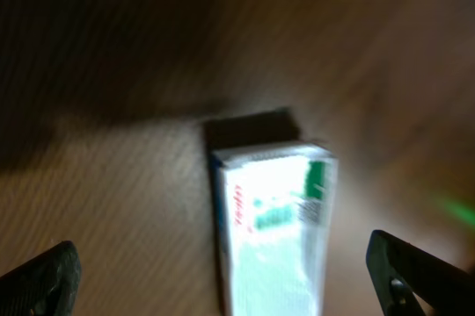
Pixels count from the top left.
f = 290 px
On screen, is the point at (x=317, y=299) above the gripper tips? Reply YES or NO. NO.
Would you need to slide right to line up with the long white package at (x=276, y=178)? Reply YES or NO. YES
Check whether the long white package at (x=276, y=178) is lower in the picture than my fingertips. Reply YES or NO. NO.
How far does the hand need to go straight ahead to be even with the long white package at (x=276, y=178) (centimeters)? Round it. It's 5 centimeters.
